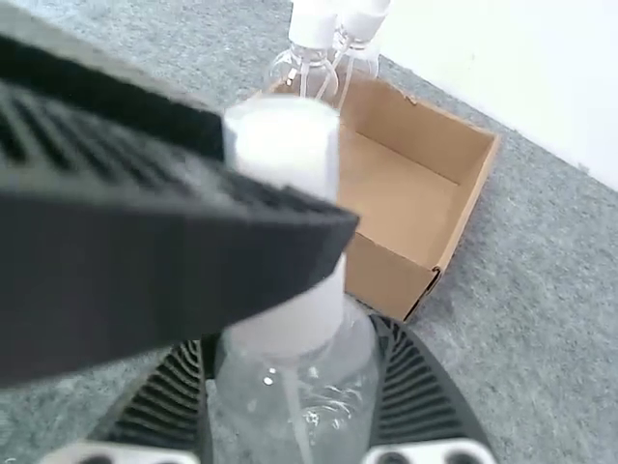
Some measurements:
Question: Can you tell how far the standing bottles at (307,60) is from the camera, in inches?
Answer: about 9.1 inches

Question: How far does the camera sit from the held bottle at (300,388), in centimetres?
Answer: about 10.0 centimetres

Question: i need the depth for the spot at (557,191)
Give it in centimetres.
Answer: about 38.2 centimetres

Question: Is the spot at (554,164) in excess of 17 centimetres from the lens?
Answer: yes

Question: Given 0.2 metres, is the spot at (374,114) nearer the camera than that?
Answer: no

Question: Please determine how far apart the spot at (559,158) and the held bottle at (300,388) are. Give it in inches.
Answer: about 16.3 inches

